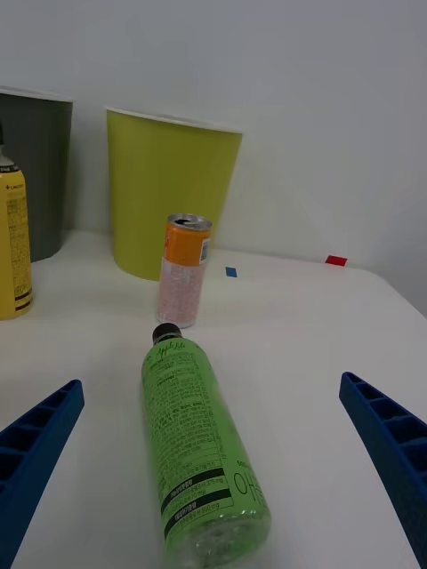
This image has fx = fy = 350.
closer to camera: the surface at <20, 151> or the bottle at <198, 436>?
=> The bottle at <198, 436>
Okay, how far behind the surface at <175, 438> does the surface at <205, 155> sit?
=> 22.2 cm
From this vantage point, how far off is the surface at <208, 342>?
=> 42.6 cm
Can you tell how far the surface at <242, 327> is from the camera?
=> 46.8 cm
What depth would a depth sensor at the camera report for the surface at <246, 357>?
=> 41.3 cm
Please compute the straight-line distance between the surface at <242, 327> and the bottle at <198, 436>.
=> 25.0 cm
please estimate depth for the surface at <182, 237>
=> 38.1 cm
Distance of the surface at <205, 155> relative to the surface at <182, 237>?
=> 14.0 cm
